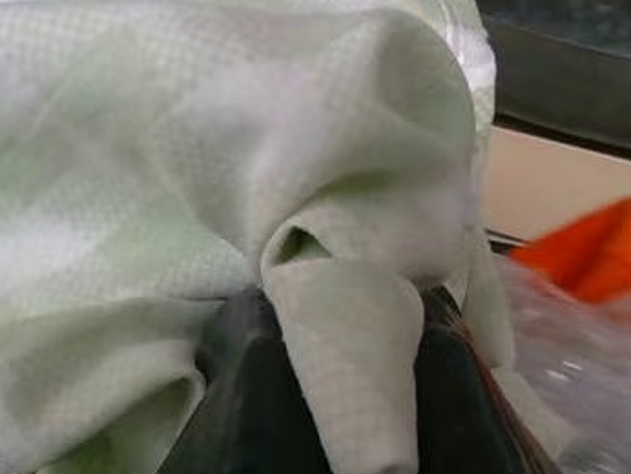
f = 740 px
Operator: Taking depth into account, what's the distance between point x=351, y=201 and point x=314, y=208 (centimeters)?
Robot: 0.4 centimetres.
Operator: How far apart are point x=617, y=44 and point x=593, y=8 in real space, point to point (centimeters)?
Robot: 2.6 centimetres.
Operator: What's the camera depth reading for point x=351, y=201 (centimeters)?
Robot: 7.7 centimetres.
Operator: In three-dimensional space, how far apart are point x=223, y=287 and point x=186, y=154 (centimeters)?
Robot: 1.6 centimetres.
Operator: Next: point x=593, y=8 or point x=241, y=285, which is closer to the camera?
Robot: Point x=241, y=285.
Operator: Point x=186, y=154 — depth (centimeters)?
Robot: 8.6 centimetres.
